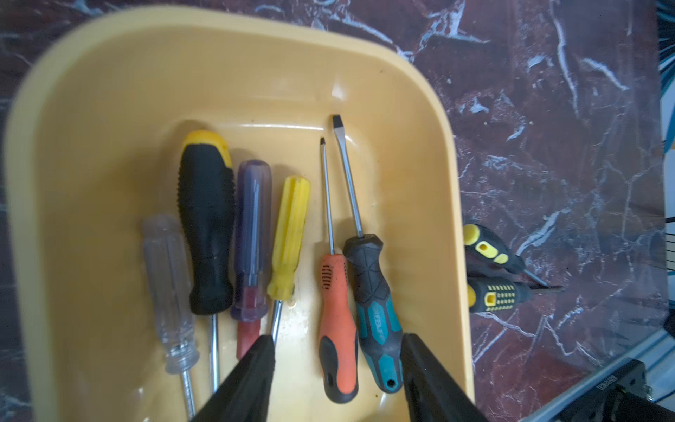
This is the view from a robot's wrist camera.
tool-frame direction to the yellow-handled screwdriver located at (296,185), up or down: up
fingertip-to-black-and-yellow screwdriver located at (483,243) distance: 16.0 cm
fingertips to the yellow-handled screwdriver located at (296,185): 8.2 cm
